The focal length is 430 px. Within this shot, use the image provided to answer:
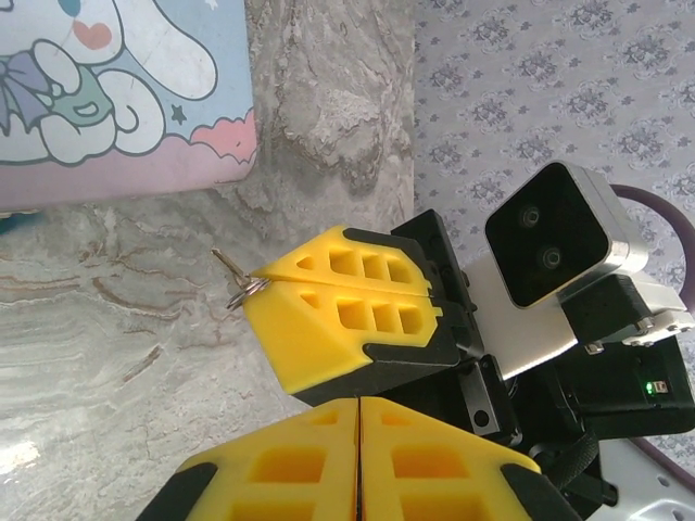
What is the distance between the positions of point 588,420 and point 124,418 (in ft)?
0.753

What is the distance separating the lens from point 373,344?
13.0cm

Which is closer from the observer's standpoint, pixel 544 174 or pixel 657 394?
pixel 544 174

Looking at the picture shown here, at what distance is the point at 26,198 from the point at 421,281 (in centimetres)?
11.9

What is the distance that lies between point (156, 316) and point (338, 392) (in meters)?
0.117

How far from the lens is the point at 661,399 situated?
191mm

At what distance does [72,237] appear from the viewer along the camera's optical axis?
173mm

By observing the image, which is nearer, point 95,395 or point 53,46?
point 53,46

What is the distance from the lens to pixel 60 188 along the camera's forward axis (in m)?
0.096

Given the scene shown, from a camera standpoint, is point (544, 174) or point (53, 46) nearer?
point (53, 46)

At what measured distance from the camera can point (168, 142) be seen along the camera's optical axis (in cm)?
12.3

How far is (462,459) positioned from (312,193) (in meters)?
0.303

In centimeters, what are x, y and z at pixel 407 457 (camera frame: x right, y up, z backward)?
(0.9, -3.3, -7.1)

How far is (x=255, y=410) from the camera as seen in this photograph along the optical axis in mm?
292

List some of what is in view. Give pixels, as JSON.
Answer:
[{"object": "key", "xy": [232, 268]}]

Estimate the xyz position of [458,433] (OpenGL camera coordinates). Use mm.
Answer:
(18, -29, -72)

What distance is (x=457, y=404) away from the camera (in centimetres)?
16.6

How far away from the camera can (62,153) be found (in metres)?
0.096
